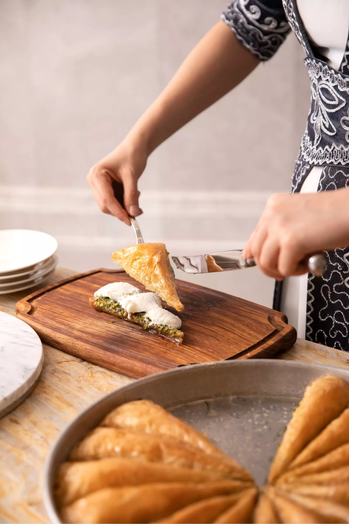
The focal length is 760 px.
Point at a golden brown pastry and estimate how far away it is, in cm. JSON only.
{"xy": [123, 476], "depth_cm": 70.1}
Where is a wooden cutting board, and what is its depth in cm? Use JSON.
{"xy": [146, 349], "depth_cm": 97.1}
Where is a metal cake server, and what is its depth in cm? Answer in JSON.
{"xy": [236, 262], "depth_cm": 95.3}
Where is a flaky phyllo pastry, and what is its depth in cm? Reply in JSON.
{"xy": [150, 270], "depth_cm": 110.4}
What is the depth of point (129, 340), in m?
0.99
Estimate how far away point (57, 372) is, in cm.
93.1
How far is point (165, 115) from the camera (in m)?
1.21
